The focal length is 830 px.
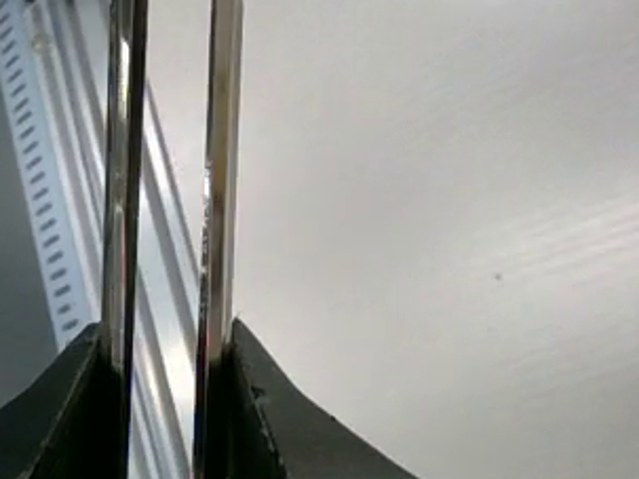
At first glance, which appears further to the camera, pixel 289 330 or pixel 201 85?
pixel 201 85

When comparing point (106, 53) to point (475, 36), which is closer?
point (475, 36)

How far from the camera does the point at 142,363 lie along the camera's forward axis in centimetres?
46.4

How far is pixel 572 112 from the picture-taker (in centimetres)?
32.6

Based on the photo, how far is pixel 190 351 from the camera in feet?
1.449

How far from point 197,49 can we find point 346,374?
7.42 inches

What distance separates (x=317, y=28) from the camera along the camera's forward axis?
39.2cm

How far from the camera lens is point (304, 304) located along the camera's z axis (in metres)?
0.399

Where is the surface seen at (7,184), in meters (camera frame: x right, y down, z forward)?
(-0.213, -0.038, 0.540)

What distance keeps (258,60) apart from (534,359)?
193mm

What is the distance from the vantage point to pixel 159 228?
17.93 inches

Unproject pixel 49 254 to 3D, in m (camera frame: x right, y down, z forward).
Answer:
(-0.173, 0.010, 0.511)

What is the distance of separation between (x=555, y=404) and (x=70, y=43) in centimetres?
35.0

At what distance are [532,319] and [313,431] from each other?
25.3 cm

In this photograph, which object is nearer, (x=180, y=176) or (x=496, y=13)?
(x=496, y=13)

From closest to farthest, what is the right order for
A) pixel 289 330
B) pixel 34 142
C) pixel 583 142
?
pixel 583 142
pixel 289 330
pixel 34 142

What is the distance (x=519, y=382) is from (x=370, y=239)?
0.087 m

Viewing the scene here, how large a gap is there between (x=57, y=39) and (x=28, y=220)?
12.0 cm

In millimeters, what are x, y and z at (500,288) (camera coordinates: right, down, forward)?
(70, 19, 343)

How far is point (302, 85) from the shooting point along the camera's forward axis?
0.398 meters

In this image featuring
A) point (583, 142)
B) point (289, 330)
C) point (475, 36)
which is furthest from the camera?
point (289, 330)

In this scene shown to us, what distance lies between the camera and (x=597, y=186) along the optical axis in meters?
0.321

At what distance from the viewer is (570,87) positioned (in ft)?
1.069
